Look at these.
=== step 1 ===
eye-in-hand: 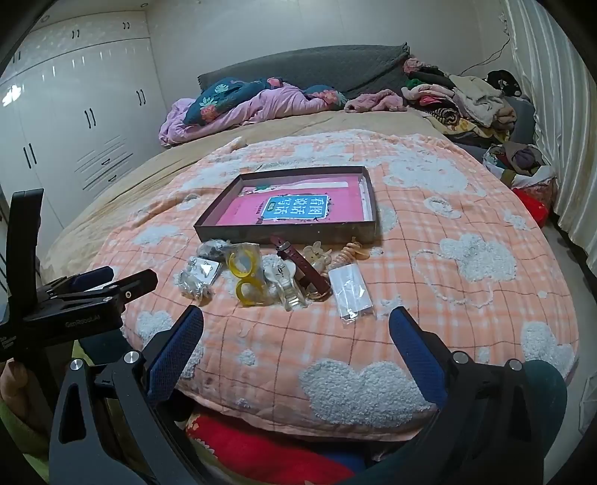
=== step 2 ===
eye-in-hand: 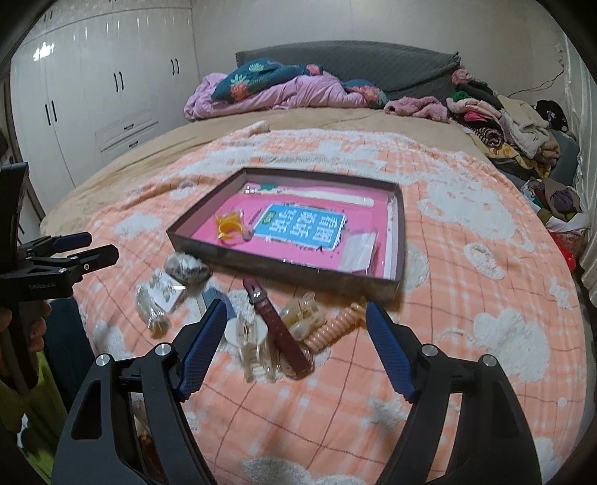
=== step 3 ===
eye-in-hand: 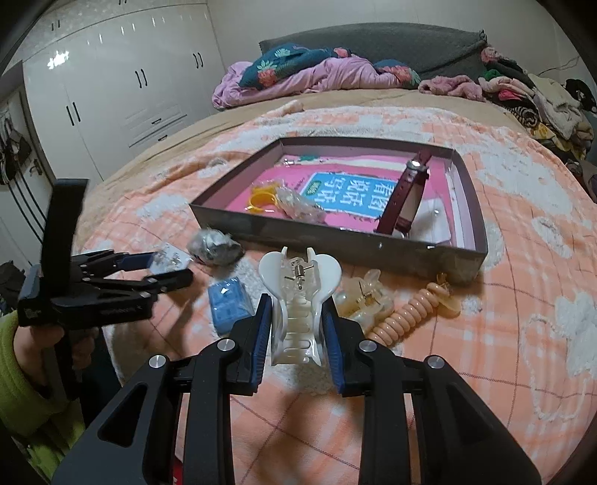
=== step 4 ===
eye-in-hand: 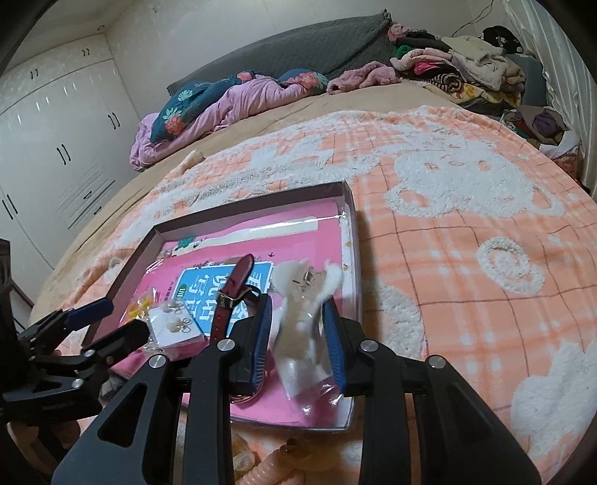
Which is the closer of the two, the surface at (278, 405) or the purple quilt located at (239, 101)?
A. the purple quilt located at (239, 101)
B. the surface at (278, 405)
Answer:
B. the surface at (278, 405)
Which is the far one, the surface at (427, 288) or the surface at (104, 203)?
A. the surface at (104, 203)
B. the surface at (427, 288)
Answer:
A. the surface at (104, 203)
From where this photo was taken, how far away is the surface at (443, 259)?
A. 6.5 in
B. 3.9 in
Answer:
A. 6.5 in
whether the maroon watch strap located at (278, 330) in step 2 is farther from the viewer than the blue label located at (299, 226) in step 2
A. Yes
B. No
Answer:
B. No
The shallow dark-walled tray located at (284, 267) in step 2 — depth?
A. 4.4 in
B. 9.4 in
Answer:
B. 9.4 in
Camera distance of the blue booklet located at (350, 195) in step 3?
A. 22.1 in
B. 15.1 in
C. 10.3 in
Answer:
C. 10.3 in
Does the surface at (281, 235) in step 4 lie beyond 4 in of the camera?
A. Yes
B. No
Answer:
A. Yes
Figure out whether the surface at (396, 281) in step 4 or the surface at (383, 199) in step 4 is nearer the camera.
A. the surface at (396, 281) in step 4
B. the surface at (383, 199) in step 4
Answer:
A. the surface at (396, 281) in step 4
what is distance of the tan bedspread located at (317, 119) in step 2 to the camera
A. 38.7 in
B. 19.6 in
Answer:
A. 38.7 in
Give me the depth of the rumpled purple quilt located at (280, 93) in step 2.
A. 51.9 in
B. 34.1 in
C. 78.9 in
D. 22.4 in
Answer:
A. 51.9 in
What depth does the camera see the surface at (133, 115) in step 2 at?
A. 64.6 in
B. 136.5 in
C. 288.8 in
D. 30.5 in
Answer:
A. 64.6 in
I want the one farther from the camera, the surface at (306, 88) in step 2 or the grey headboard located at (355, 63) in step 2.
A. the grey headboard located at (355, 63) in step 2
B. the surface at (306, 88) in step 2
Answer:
A. the grey headboard located at (355, 63) in step 2
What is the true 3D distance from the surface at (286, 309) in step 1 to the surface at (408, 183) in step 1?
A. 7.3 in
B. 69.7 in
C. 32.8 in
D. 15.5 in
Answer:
D. 15.5 in
